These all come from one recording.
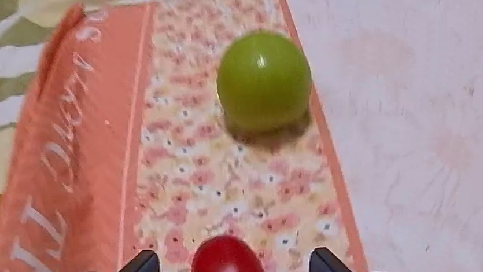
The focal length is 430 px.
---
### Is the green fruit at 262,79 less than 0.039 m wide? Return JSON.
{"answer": false}

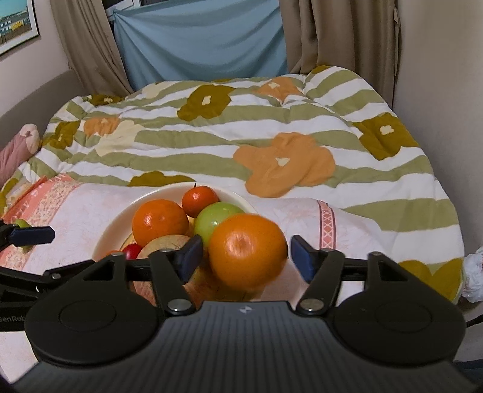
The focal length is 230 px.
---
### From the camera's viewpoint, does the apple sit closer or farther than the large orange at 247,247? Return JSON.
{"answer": "farther"}

